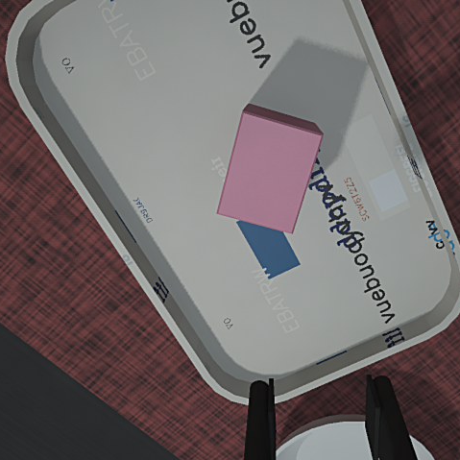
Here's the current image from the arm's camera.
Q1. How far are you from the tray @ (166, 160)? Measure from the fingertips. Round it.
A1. 17 cm

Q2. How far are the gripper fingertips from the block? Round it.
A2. 11 cm

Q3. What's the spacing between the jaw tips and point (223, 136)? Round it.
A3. 16 cm

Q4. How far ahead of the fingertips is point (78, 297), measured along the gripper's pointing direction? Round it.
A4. 13 cm

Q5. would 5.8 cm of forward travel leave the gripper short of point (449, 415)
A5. Yes

